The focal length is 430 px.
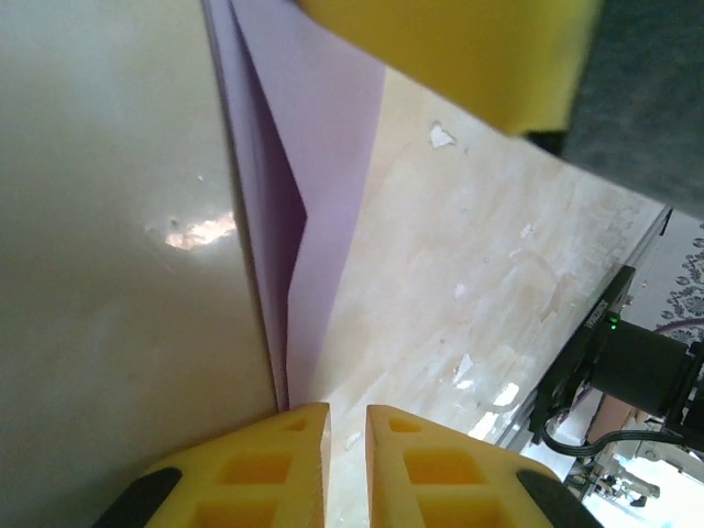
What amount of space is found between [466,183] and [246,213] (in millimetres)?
70

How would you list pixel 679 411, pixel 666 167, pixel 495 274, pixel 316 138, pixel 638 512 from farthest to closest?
1. pixel 638 512
2. pixel 679 411
3. pixel 495 274
4. pixel 316 138
5. pixel 666 167

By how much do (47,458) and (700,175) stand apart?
8.3 centimetres

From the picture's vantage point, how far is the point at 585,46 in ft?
0.12

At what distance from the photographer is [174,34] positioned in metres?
0.05

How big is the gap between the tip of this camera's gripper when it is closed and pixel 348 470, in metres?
0.04

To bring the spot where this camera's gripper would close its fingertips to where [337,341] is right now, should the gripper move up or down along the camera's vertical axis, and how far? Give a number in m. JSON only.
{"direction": "up", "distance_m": 0.018}

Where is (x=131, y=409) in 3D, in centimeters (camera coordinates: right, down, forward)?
(-3.1, 2.1, 6.3)

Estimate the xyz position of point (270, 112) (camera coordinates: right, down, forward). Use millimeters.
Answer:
(-11, -22, 62)

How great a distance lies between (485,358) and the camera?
180 millimetres

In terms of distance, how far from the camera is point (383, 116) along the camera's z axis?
81 mm

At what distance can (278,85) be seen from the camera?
0.201 feet

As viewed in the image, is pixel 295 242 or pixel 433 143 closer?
pixel 295 242

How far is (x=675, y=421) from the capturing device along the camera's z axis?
302mm

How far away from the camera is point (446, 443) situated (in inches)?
2.85

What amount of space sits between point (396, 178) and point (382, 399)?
0.06 meters

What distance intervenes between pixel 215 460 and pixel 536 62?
68 millimetres

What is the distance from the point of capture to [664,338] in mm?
331

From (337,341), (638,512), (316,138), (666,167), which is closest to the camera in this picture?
(666,167)

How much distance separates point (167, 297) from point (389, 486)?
0.04 metres

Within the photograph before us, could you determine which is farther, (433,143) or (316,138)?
(433,143)

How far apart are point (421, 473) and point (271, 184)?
5.4 cm

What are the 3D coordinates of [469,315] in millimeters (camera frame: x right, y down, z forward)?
(43, 16, 149)

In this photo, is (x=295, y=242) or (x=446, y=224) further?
(x=446, y=224)

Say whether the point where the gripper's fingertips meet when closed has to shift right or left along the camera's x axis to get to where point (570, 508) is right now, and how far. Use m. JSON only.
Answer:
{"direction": "right", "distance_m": 0.028}

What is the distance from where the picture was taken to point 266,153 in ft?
0.21

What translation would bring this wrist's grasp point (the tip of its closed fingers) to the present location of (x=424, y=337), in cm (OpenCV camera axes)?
(2.3, -1.4, 3.5)
